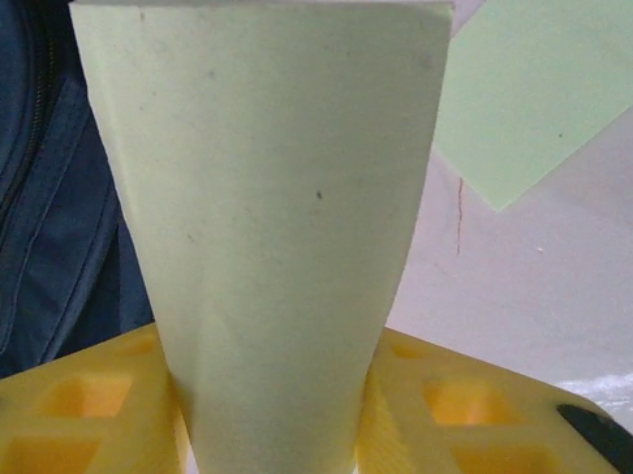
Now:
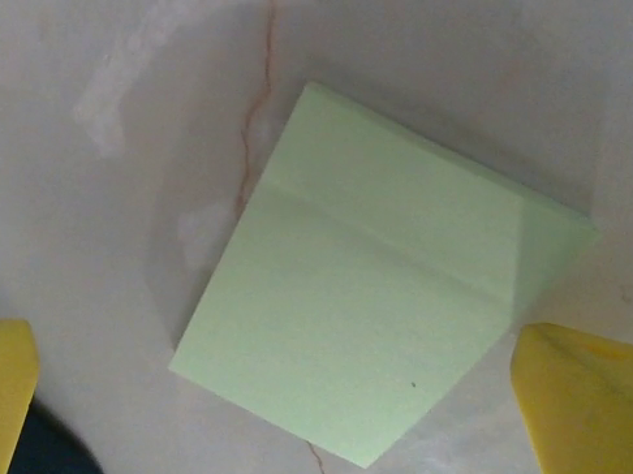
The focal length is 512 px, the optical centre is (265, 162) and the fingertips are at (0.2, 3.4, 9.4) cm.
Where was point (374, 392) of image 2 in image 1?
[529, 139]
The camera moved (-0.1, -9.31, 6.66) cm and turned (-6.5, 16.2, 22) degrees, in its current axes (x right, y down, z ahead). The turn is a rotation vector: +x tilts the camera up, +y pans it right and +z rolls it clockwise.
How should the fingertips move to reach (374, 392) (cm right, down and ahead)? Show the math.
Same point in image 1: (529, 139)
Lens distortion: small
Without the rotation = (529, 139) rotated by (6.5, -16.2, -22) degrees = (336, 21)
Disparity in y = 21 - 392 = -371 px
Pixels from centre = 21 - 162 = -141 px
Depth = (focal length * move down - pixels from centre * move ahead) / disparity = (512 * (-9.31) - (-141) * 6.66) / (-371) = (-4766.72 - (-939.06)) / (-371) = -3827.66 / (-371) = 10.3 cm
Right of the camera = (x - centre x) * depth / focal length = (374 - 265) * 10.3 / 512 = 2.2 cm
Down from the camera = (y - centre y) * depth / focal length = (392 - 162) * 10.3 / 512 = 4.6 cm
From the fingertips = (right, down, depth) - fingertips = (2.2, 4.6, 10.3) - (0.2, 3.4, 9.4) = (2.0, 1.2, 0.9) cm
Would closing now pinch that exact spot? maybe
